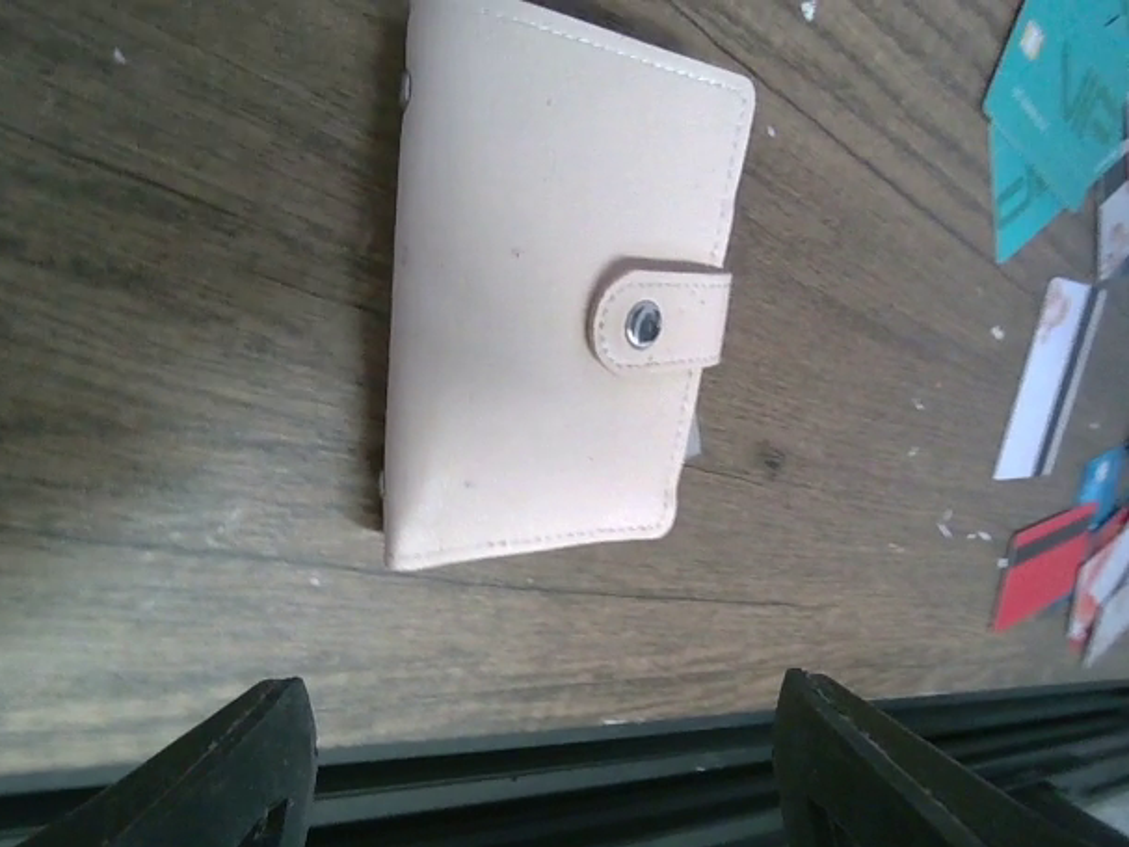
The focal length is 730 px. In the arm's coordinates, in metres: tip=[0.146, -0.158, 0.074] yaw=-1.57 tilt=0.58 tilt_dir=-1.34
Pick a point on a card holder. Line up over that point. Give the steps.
Card holder: pixel (573, 153)
Going straight down, the gripper lands at: (381, 552)
Gap right in the picture ≈ 0.040 m
Gap up in the picture ≈ 0.073 m
Picture right, in the arm's axes = (cos(yaw), sin(yaw)) = (cos(-1.57), sin(-1.57)) = (0.001, -1.000)
Picture up, in the arm's axes = (-sin(yaw), cos(yaw)) = (1.000, 0.001)
Move = gap right × picture right + gap up × picture up = 0.040 × (0.001, -1.000) + 0.073 × (1.000, 0.001) = (0.073, -0.040) m
Target = tip + move = (0.146, -0.158) + (0.073, -0.040) = (0.219, -0.198) m
Distance to move = √(0.073² + (-0.040)²) = 0.083 m
Lined up to begin with (within 0.02 m)? 0.083 ≥ 0.02, so no
